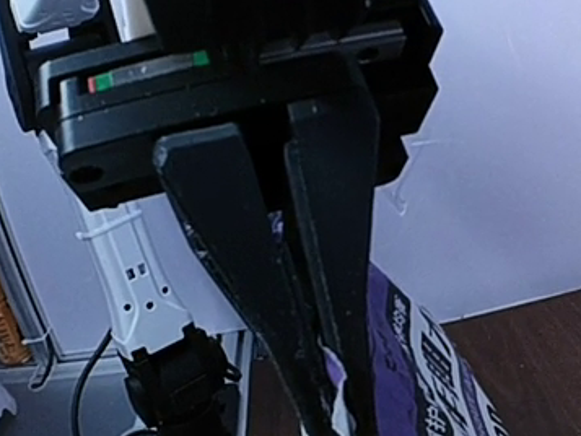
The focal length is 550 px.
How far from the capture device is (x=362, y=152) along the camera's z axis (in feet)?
0.386

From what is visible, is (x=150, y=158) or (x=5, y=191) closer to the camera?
(x=150, y=158)

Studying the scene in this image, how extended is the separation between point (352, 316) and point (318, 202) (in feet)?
0.083

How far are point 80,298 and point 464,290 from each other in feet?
1.662

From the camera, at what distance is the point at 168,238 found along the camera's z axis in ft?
2.209

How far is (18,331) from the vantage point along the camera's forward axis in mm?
709

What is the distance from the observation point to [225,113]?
0.116 meters

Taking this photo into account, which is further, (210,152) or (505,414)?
(505,414)

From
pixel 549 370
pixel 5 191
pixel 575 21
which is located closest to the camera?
pixel 549 370

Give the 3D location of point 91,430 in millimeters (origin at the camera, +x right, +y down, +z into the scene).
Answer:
(-228, 241, 572)

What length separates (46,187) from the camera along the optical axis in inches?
25.17

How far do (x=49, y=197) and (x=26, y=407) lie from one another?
26.8 cm

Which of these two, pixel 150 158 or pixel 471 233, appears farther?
pixel 471 233

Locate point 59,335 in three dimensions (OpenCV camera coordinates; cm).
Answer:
(-32.3, 16.4, 71.4)

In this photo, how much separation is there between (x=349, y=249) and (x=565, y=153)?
24.31 inches

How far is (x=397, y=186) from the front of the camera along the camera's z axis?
64.3 centimetres

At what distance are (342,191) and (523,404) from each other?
46.4 cm

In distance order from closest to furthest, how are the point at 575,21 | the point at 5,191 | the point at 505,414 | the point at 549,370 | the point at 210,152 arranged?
the point at 210,152 < the point at 505,414 < the point at 549,370 < the point at 575,21 < the point at 5,191

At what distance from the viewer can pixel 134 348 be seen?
42.3cm

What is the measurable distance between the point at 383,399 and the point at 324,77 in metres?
0.088

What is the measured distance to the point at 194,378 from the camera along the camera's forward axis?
17.57 inches

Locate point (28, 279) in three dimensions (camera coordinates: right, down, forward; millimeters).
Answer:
(-352, 83, 683)

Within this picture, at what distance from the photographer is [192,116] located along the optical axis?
115mm
